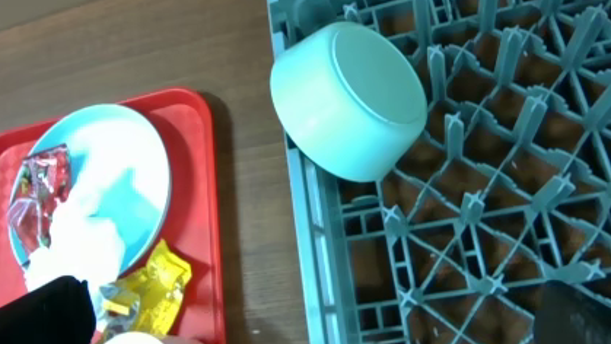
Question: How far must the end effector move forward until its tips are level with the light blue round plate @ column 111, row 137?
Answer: The light blue round plate @ column 111, row 137: 36.7 cm.

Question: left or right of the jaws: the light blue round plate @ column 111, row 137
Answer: Left, that's it.

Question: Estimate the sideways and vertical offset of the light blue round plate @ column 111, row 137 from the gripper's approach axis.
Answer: It's 20.7 cm to the left and 14.0 cm down in the gripper's frame.

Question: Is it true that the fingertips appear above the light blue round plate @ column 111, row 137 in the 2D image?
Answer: No.

